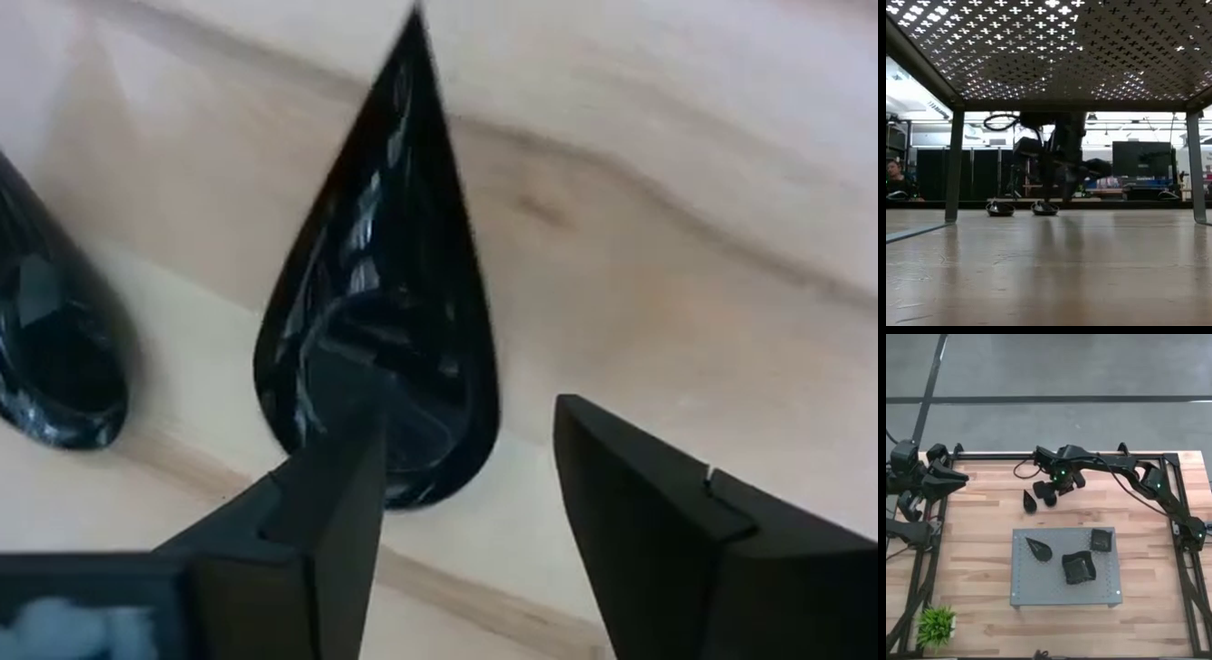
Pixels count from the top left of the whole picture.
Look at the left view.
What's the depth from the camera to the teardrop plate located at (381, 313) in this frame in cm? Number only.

10.5

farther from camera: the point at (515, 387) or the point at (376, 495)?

point at (515, 387)

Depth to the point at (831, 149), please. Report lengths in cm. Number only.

9.9

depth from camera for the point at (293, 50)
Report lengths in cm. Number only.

10.9

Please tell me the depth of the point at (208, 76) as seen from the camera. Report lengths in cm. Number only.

11.4

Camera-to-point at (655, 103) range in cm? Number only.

10.2

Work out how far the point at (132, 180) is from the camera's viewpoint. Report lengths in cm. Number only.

12.4

